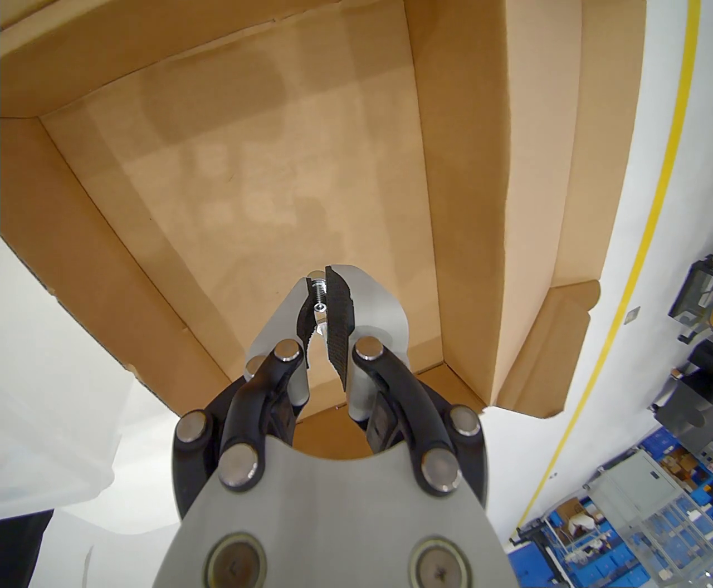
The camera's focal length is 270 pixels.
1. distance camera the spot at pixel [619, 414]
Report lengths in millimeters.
about 2732 millimeters
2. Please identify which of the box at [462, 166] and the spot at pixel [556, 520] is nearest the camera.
the box at [462, 166]
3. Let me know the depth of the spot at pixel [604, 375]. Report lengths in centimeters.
about 208.1 centimeters
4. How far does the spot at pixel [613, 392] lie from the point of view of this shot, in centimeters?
about 233.4 centimeters
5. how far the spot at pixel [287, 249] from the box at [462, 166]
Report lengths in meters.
about 0.125 meters
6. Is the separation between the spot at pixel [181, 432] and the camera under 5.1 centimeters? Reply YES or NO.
NO
